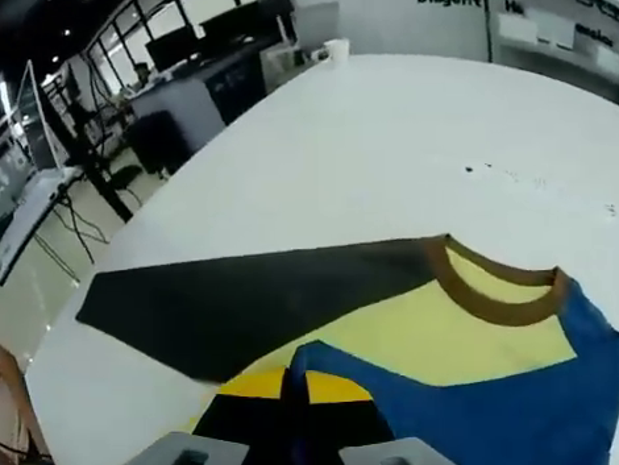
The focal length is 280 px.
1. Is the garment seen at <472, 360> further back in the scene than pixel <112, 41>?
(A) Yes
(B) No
(B) No
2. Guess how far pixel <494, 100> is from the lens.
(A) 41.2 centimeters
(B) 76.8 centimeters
(A) 41.2 centimeters
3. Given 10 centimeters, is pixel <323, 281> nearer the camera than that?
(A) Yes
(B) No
(B) No
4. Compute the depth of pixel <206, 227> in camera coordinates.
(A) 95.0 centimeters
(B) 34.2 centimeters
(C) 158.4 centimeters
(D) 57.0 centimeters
(B) 34.2 centimeters
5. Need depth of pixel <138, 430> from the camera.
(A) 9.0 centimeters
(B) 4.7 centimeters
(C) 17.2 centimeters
(C) 17.2 centimeters
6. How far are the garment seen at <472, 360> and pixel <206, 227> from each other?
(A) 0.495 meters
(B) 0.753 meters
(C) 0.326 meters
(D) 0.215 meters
(C) 0.326 meters
